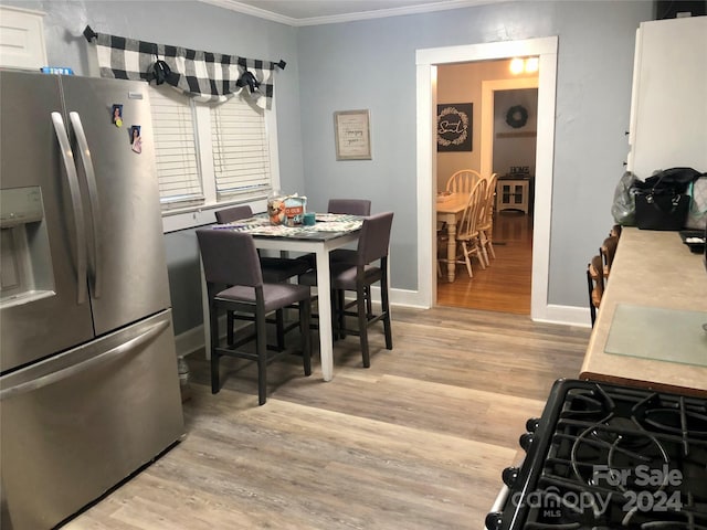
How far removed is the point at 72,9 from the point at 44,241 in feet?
5.29

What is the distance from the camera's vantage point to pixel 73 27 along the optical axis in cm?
297

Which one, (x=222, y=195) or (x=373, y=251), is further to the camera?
(x=222, y=195)

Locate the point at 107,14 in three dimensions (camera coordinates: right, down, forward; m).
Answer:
(-1.38, -1.41, 3.14)

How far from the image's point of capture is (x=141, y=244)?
242cm

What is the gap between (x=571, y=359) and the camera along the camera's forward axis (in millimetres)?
3566

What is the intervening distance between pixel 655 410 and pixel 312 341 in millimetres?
3173

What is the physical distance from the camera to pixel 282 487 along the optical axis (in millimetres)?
2381

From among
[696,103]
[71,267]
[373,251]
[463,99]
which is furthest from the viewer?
[463,99]

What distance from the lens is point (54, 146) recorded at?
2020 mm

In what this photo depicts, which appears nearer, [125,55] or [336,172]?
[125,55]

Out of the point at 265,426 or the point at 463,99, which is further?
the point at 463,99

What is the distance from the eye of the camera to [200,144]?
3898 millimetres

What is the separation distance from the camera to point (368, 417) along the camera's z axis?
9.63ft

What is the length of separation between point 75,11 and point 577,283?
3669 millimetres

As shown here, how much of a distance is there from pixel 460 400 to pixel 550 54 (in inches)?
97.0

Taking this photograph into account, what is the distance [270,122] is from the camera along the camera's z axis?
15.0ft

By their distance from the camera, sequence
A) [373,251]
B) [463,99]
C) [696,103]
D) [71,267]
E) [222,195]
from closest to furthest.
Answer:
[71,267]
[696,103]
[373,251]
[222,195]
[463,99]

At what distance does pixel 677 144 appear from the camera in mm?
2914

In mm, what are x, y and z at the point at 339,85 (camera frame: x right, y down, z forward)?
(-116, -1507, 4691)

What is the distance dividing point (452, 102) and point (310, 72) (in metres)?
4.09

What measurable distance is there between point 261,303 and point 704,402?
7.68 feet

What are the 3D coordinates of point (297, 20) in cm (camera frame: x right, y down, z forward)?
(-46, -202, 461)
